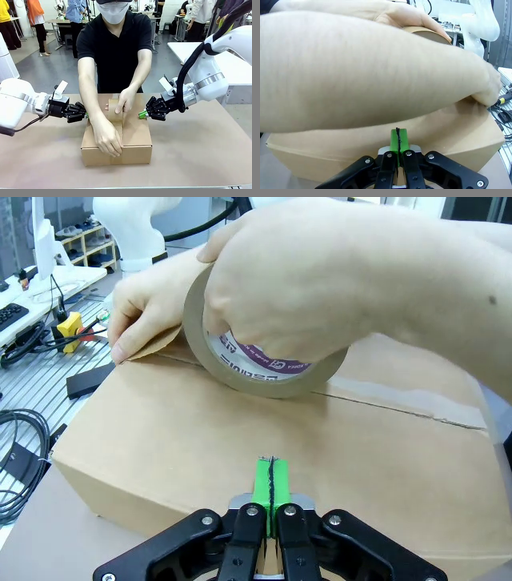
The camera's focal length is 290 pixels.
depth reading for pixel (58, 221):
2165mm
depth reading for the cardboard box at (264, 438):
190mm
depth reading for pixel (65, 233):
2052mm
